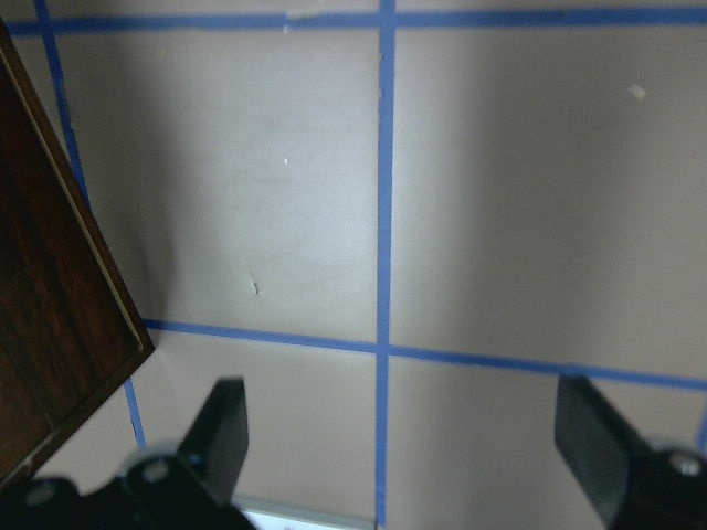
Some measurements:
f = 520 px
Q1. At what distance from the camera does pixel (389, 197) appear? In centimeters, please. Digits only.
A1. 35.4

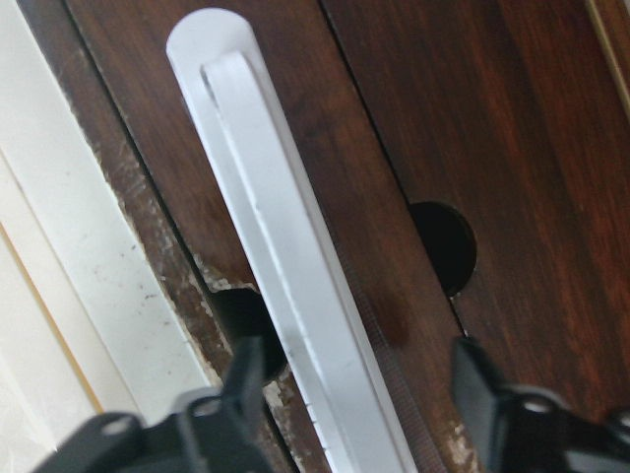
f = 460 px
Q2. At what distance from the camera does pixel (540, 439) appear? In centimeters, please. Digits only.
A2. 8.6

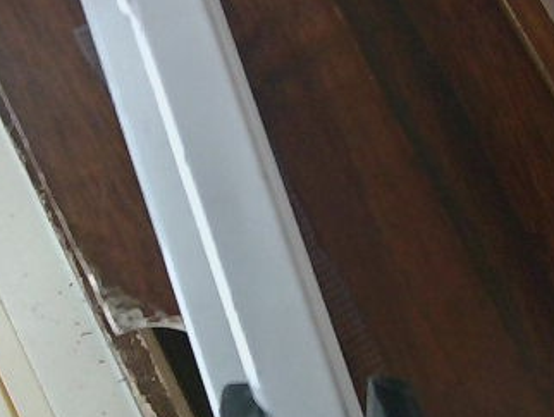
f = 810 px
Q3. At what distance from the camera does pixel (313, 45) appear? In centimeters, please. Digits only.
A3. 18.2

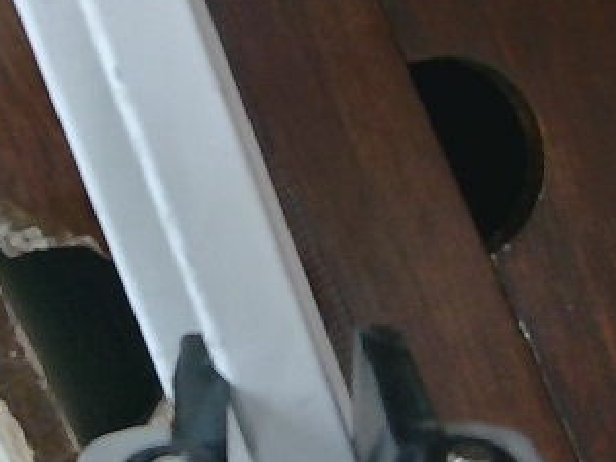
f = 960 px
Q4. At what distance from the camera does pixel (91, 159) appear? In centimeters, please. Digits only.
A4. 15.0

